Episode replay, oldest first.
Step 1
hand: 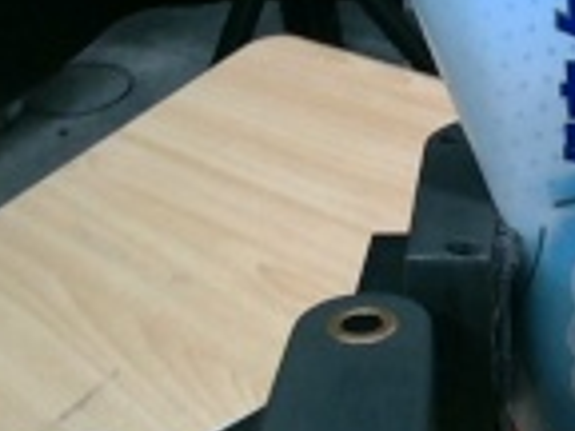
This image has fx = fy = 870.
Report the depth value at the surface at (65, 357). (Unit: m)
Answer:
about 0.429 metres
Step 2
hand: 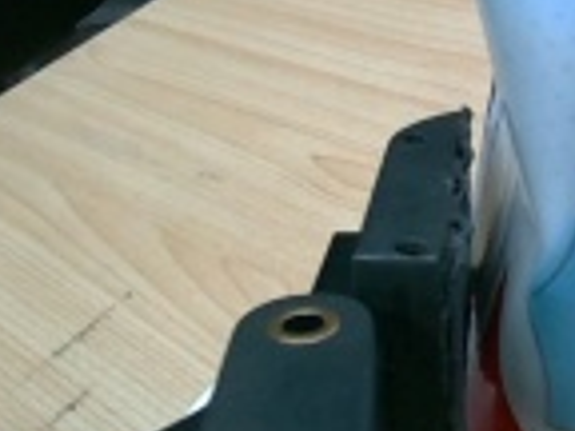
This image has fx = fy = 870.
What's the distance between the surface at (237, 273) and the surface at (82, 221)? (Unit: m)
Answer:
about 0.070 metres
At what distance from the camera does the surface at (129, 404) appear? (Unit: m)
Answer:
about 0.268 metres
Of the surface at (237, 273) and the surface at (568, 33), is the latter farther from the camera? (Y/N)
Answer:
N
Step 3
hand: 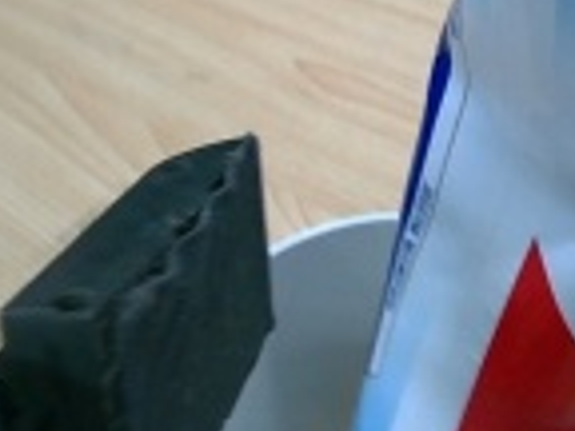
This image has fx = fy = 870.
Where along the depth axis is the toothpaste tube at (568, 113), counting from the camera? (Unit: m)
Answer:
about 0.098 metres
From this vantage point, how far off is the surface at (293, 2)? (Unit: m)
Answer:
about 0.373 metres
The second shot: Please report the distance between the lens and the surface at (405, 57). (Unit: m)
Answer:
about 0.367 metres
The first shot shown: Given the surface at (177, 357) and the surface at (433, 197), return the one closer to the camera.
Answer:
the surface at (433, 197)
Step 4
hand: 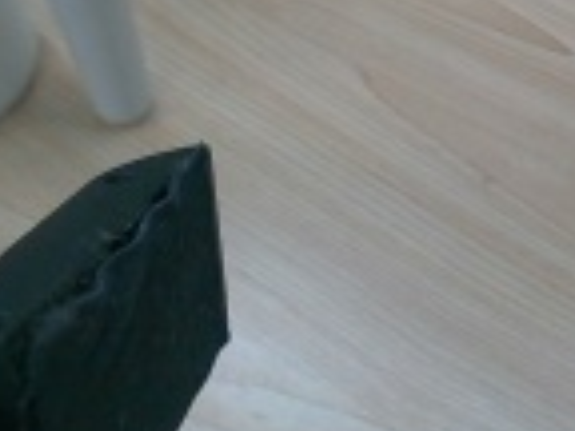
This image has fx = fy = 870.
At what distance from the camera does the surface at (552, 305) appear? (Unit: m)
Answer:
about 0.253 metres
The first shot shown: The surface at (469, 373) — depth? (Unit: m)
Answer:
about 0.076 metres
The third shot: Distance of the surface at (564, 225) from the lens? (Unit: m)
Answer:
about 0.106 metres
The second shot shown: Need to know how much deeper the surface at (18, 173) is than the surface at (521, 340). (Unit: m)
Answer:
about 0.282 metres
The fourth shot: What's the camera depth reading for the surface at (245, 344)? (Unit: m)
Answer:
about 0.255 metres
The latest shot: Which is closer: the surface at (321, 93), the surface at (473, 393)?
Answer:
the surface at (473, 393)
